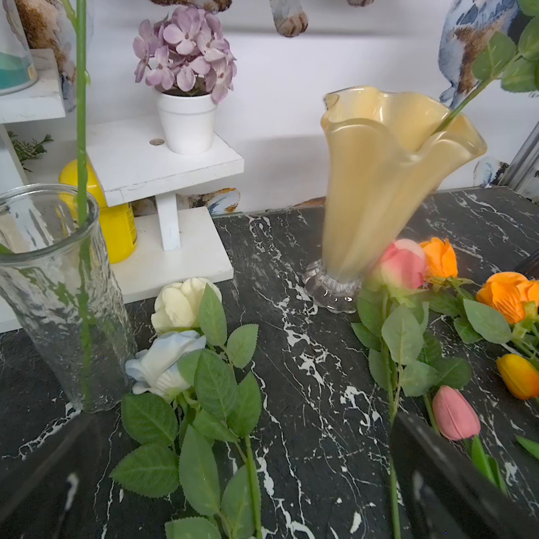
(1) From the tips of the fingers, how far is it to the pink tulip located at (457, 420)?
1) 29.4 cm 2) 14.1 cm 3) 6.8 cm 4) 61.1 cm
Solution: 1) 29.4 cm
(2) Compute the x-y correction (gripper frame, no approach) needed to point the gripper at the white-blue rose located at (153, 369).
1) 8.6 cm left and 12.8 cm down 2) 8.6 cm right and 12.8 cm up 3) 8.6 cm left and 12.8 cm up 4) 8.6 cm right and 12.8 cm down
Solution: 1) 8.6 cm left and 12.8 cm down
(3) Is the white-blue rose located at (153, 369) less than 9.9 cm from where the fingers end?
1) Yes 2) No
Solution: 2) No
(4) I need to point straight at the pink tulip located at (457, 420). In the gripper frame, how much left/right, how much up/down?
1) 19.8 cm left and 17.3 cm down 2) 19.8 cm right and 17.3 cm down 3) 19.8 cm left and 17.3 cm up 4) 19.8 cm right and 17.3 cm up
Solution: 2) 19.8 cm right and 17.3 cm down
